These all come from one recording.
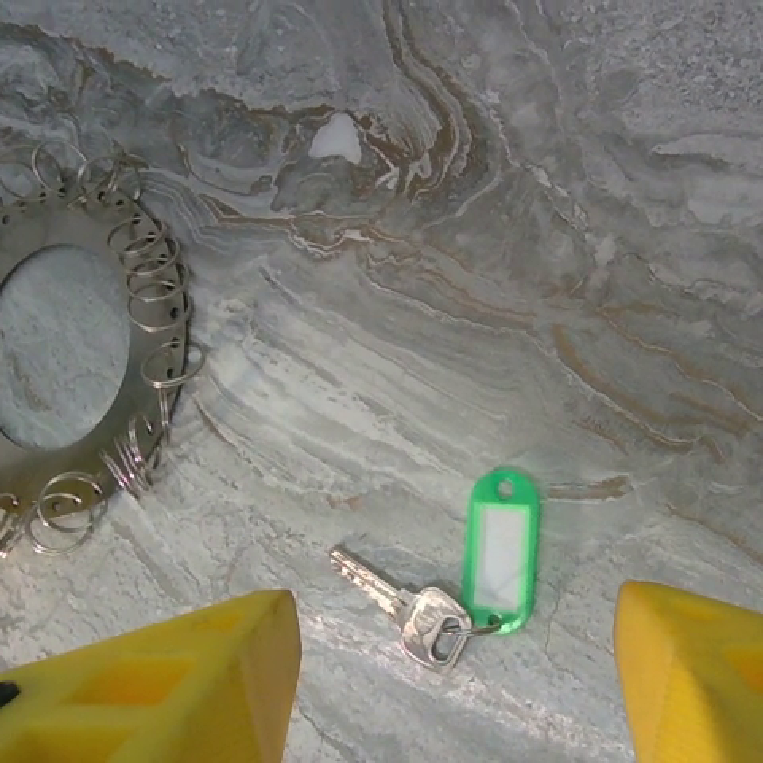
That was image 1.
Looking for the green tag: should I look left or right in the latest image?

right

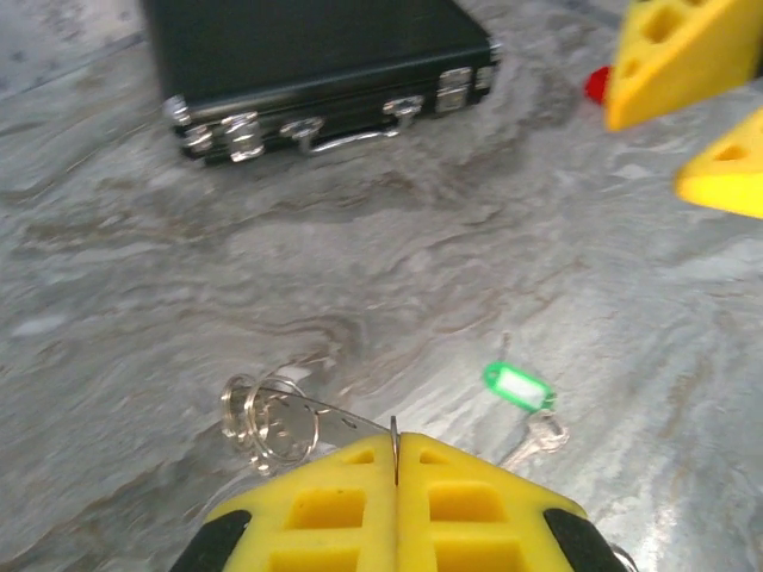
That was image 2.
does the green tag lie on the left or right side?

right

